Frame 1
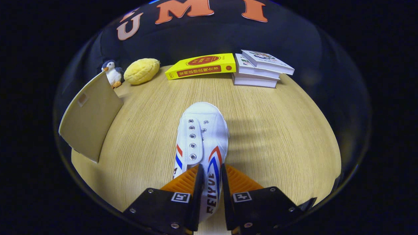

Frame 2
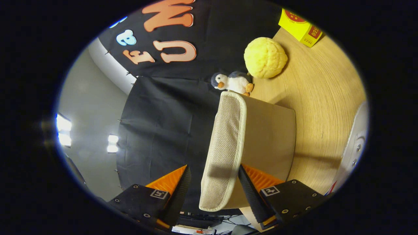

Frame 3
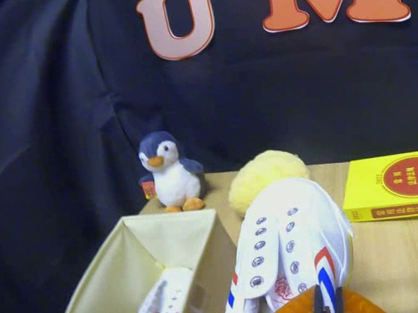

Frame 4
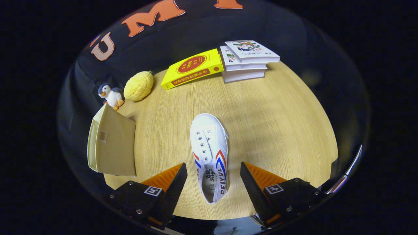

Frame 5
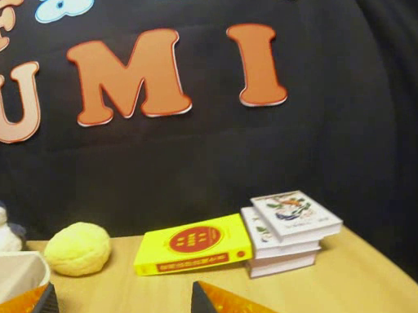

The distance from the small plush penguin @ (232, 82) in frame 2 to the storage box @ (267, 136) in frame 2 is 40.0 centimetres.
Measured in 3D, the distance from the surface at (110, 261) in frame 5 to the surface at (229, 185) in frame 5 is 45.4 centimetres.
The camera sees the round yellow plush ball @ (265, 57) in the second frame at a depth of 21.3 centimetres.
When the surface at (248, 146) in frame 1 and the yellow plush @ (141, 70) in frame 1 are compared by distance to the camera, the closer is the surface at (248, 146) in frame 1.
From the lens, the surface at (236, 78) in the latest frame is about 81.6 centimetres away.
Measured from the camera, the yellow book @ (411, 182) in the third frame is 38.4 centimetres away.
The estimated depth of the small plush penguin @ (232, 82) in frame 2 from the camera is 48.2 centimetres.
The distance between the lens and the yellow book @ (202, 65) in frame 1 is 33.9 centimetres.
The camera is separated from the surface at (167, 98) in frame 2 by 104.3 centimetres.
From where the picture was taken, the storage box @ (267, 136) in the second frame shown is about 17.0 centimetres away.
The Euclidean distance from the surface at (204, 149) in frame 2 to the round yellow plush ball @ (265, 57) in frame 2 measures 90.9 centimetres.
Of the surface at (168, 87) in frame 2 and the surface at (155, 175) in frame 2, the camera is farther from the surface at (168, 87) in frame 2.
